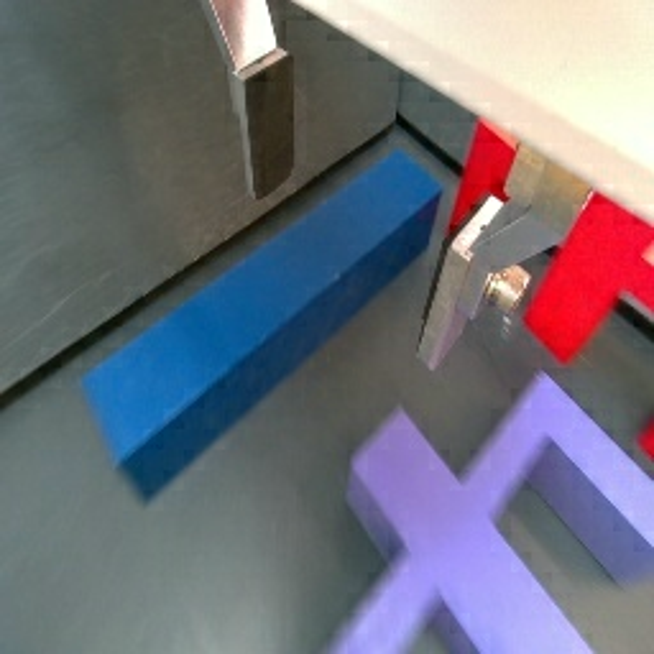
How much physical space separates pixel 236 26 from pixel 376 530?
0.152 m

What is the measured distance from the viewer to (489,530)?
15.2 centimetres

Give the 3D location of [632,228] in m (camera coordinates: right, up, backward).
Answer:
(0.134, 0.032, -0.169)

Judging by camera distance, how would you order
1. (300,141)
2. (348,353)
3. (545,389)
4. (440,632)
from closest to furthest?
(440,632)
(545,389)
(348,353)
(300,141)

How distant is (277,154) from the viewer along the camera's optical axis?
0.154 m

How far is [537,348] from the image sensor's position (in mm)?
228

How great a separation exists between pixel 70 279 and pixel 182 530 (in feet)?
0.371

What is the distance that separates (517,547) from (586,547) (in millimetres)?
32

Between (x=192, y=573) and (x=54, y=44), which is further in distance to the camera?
(x=54, y=44)

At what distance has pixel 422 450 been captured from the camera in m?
0.166

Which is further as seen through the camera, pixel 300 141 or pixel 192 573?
pixel 300 141

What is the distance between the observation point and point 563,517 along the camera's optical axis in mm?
183

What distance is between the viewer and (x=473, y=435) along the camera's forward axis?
0.202 m

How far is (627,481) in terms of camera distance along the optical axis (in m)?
0.162

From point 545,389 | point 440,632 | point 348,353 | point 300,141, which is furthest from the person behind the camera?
point 300,141

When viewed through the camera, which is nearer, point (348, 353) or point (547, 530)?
point (547, 530)

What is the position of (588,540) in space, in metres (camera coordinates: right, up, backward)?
(0.120, -0.070, -0.176)

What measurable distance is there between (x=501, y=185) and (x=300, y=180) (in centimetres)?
12.6

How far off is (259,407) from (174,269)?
0.081m

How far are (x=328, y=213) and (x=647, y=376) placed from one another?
0.192 meters

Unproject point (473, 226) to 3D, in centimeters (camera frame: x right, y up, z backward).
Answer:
(4.5, 2.3, -11.6)

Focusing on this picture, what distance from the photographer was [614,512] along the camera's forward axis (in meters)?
0.159

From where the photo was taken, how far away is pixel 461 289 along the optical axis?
0.394ft
